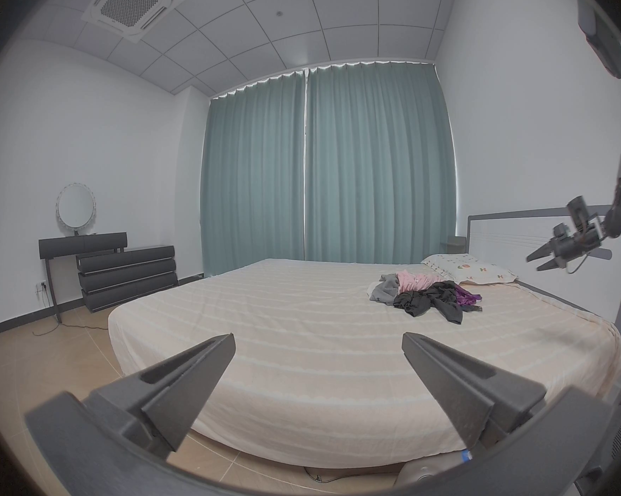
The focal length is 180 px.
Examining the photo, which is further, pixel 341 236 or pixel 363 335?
pixel 341 236

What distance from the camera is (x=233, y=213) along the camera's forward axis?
2.32 m

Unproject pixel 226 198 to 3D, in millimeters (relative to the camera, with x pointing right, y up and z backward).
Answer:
(-1154, 667, -2328)

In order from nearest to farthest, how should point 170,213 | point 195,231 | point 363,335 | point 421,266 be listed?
point 363,335, point 421,266, point 170,213, point 195,231

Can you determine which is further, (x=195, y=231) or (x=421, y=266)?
(x=195, y=231)

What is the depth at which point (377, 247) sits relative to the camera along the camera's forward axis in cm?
186.8

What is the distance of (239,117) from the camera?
7.106ft

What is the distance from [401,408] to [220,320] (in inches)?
23.23

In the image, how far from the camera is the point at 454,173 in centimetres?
154.8

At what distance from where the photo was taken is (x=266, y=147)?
209.0 cm

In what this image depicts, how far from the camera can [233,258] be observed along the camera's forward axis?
2.40 metres

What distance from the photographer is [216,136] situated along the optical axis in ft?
7.53

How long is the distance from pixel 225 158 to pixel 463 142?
2.88m

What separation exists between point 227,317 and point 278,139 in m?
2.14

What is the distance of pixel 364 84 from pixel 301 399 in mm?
2730

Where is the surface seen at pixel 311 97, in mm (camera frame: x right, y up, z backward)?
(0, 1864, -1864)

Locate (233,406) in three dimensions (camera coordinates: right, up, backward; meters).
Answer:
(-0.166, -0.335, -0.295)

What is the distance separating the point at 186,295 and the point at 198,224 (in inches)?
81.85

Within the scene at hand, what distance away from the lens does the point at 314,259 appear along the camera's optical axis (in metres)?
2.06

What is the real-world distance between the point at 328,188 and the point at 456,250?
148.0 centimetres

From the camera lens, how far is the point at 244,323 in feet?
1.89

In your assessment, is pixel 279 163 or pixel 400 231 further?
pixel 279 163

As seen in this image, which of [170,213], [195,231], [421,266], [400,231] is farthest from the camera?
[195,231]
